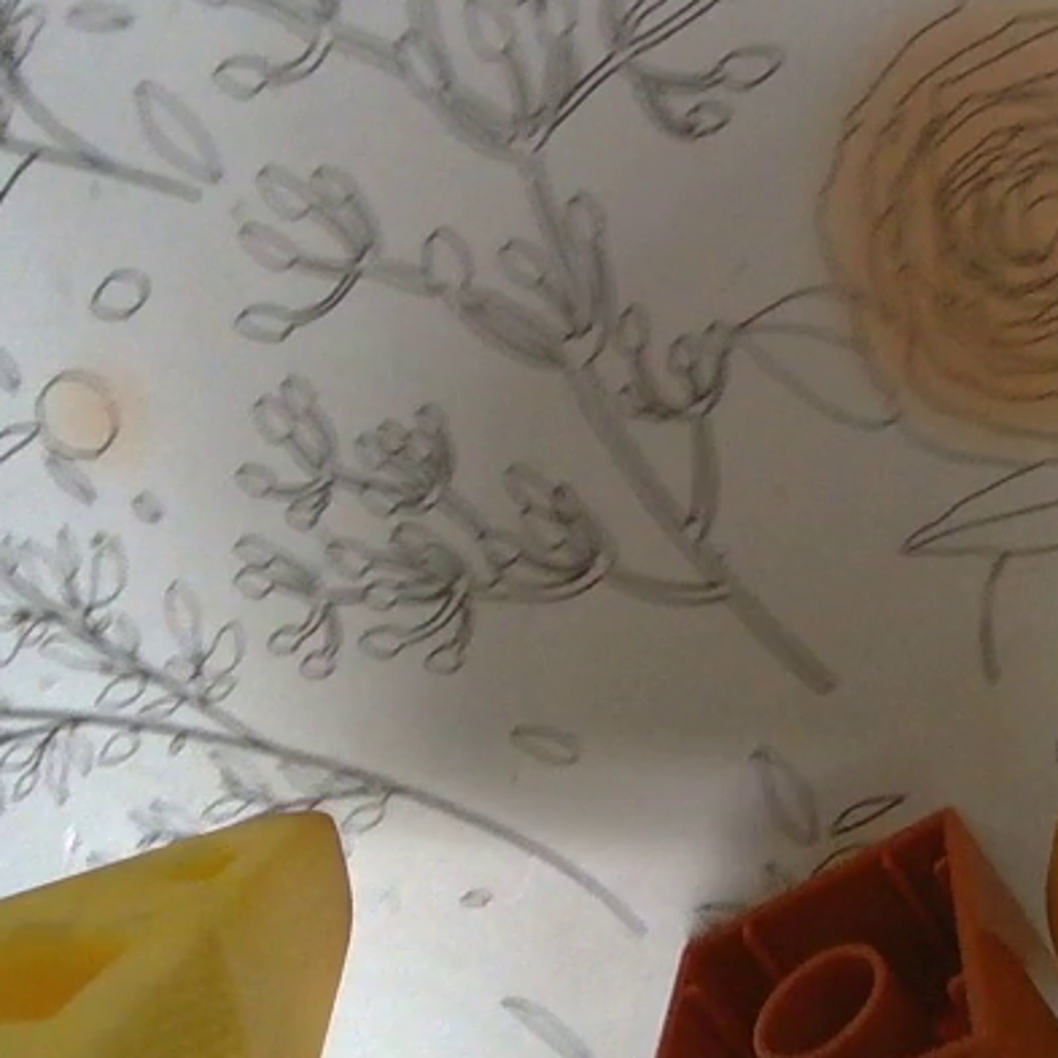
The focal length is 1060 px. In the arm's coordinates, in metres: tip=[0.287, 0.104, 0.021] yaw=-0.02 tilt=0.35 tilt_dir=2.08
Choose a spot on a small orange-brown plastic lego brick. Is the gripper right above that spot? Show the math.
Small orange-brown plastic lego brick: pixel (873, 986)
Where the gripper would land: (716, 808)
Gap right in the image ≈ 0.015 m
Gap up in the image ≈ -0.009 m
Image right, in the arm's axes = (cos(yaw), sin(yaw)) = (cos(-0.02), sin(-0.02)) = (1.000, -0.020)
Image up, in the arm's axes = (-sin(yaw), cos(yaw)) = (0.020, 1.000)
Move = gap right × image right + gap up × image up = 0.015 × (1.000, -0.020) + (-0.009) × (0.020, 1.000) = (0.015, -0.009) m
New position = tip + move = (0.287, 0.104) + (0.015, -0.009) = (0.302, 0.095) m
Length of the move = √(0.015² + (-0.009)²) = 0.017 m
Lined up (within 0.02 m)? 0.017 < 0.02, so yes
